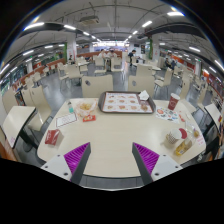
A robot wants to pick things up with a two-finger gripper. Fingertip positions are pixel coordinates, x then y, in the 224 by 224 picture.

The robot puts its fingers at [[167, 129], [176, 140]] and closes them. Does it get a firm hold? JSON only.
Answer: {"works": false, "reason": "finger_hits_object"}

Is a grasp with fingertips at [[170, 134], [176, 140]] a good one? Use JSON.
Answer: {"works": false, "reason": "too_narrow"}

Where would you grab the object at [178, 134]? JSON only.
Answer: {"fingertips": [[168, 132], [178, 142]]}

